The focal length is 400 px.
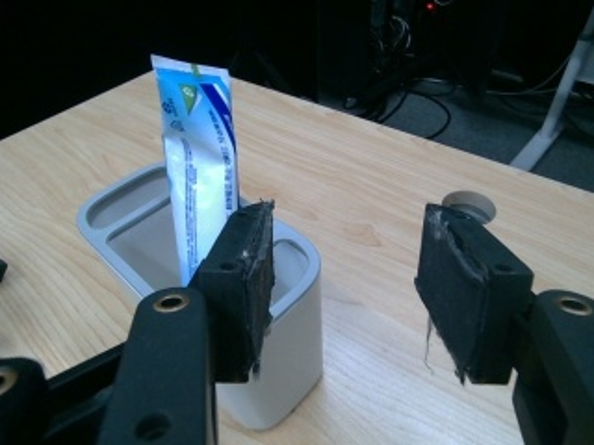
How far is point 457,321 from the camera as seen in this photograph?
8.2 cm

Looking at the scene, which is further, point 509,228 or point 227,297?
point 509,228

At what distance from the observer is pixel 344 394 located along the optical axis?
0.264 meters

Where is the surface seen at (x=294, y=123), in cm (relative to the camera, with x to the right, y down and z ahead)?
(-0.3, -12.6, 51.2)

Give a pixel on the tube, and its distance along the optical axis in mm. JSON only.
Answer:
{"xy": [197, 195], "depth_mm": 225}

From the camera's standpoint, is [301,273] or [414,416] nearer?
[301,273]

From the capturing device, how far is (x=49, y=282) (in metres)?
0.358

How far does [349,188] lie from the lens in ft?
1.353

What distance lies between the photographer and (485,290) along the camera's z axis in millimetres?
71

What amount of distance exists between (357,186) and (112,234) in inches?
9.84

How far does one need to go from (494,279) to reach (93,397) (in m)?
0.070

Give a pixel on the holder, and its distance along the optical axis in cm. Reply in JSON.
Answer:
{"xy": [130, 216], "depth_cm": 23.8}

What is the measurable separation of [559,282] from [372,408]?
182mm

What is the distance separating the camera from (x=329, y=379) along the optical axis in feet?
0.892

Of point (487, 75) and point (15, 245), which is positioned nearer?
point (15, 245)

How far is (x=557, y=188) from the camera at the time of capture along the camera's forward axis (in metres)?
0.386

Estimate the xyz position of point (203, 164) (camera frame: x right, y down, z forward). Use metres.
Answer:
(-0.051, -0.032, 0.222)

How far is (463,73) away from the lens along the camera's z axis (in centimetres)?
155.9

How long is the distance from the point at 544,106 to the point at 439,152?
61.67 inches
